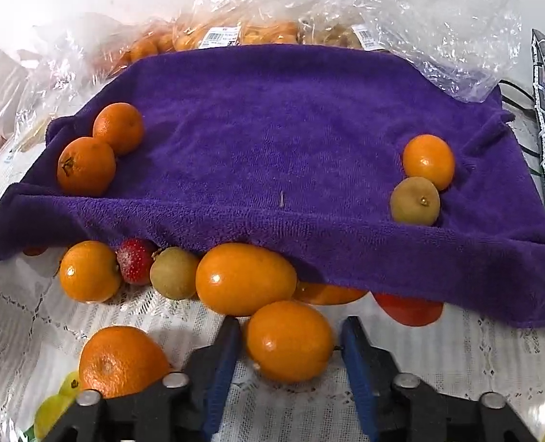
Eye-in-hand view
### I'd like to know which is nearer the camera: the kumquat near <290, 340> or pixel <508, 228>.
the kumquat near <290, 340>

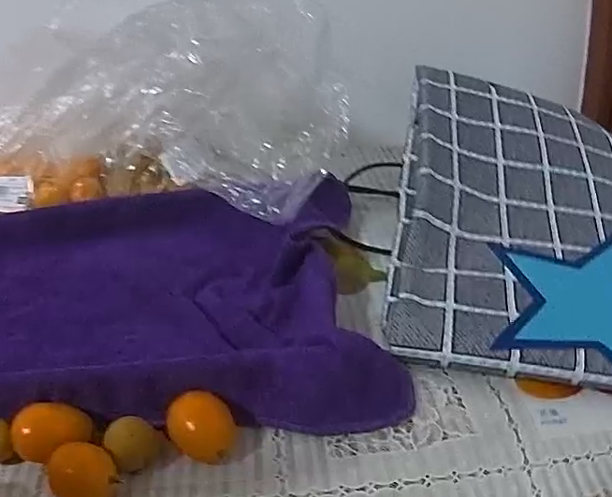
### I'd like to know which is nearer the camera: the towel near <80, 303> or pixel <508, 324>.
pixel <508, 324>

